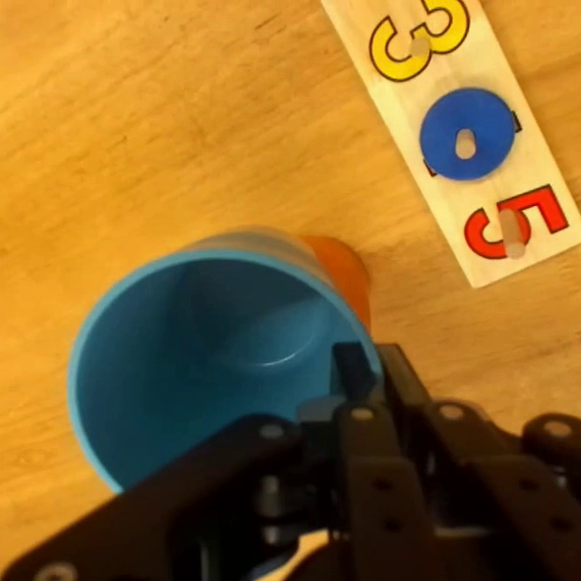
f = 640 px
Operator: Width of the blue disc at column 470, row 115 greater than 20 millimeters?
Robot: Yes
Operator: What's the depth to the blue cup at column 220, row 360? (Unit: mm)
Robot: 241
